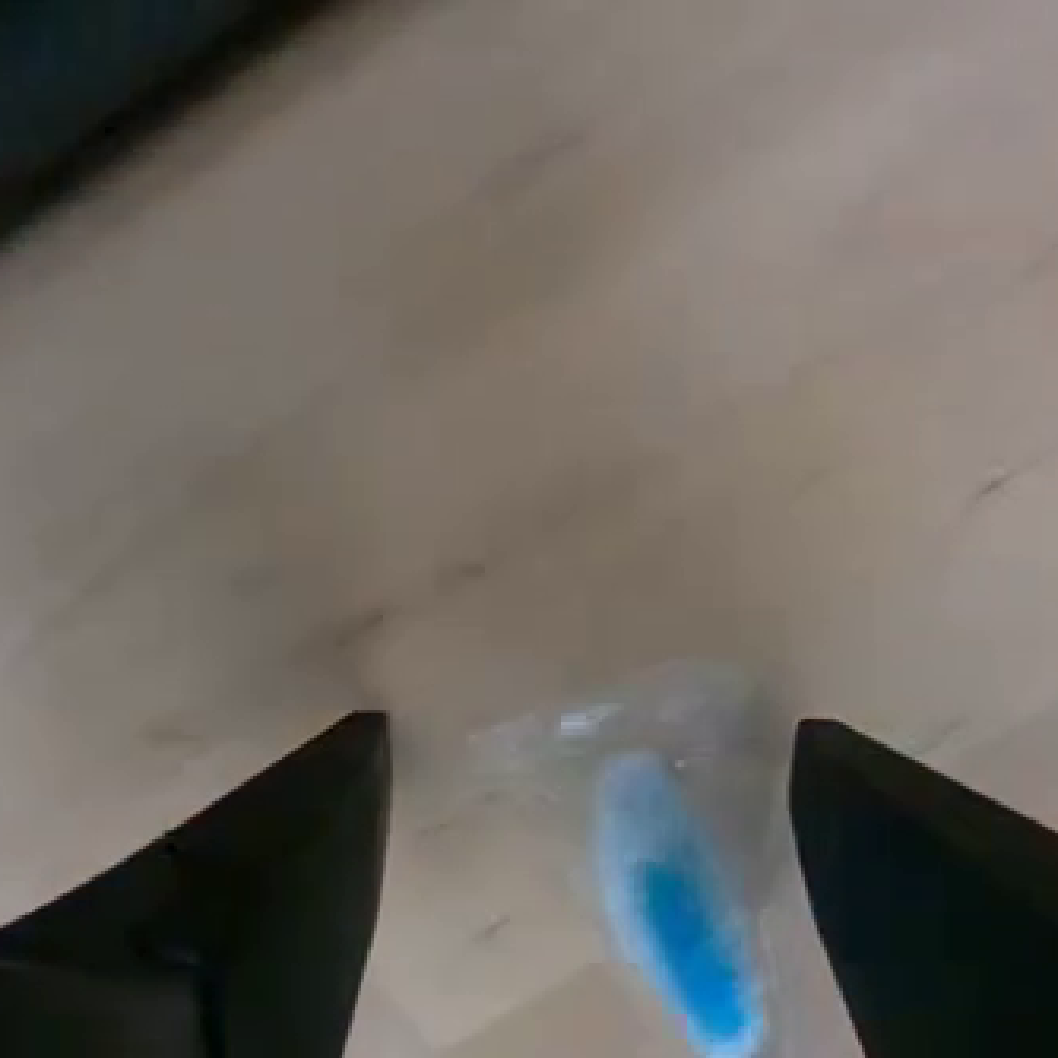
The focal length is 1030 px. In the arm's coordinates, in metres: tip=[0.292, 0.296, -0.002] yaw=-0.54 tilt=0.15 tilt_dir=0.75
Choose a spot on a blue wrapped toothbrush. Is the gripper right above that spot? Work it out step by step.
Blue wrapped toothbrush: at (676, 904)
Going straight down, the gripper lands at: (586, 751)
Offset right in the image: about 0.010 m
Offset up in the image: about -0.019 m
Image right, in the arm's axes = (cos(yaw), sin(yaw)) = (cos(-0.54), sin(-0.54)) = (0.858, -0.514)
Image up, in the arm's axes = (-sin(yaw), cos(yaw)) = (0.514, 0.858)
Move = offset right * image right + offset up * image up = 0.010 * (0.858, -0.514) + (-0.019) * (0.514, 0.858) = (-0.001, -0.021) m
Target = tip + move = (0.292, 0.296) + (-0.001, -0.021) = (0.291, 0.275) m
Length of the move = sqrt((-0.001)^2 + (-0.021)^2) = 0.021 m
Lined up (within 0.02 m)? 0.021 >= 0.02, so no
